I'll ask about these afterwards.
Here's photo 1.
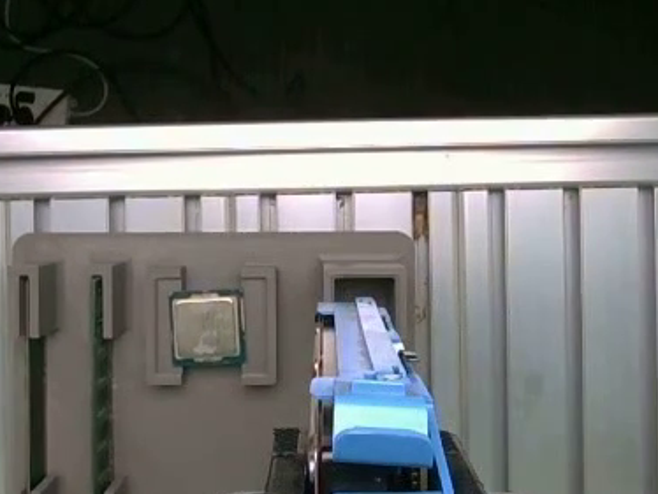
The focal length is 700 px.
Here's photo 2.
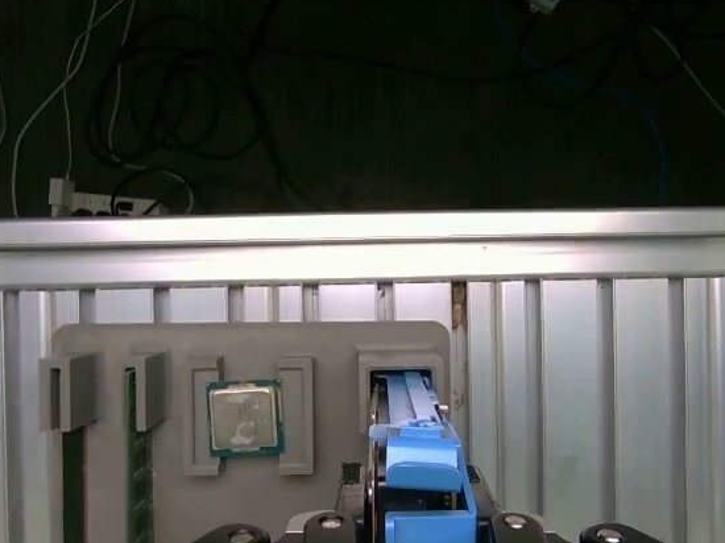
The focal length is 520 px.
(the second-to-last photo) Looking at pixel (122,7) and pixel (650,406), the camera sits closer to pixel (650,406).
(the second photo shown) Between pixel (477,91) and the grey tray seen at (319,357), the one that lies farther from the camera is pixel (477,91).
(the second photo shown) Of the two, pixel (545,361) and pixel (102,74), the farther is pixel (102,74).
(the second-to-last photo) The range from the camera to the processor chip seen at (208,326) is 349 mm.
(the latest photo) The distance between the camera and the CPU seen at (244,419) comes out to 259 mm.
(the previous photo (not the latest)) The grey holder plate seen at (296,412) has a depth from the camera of 364 mm.
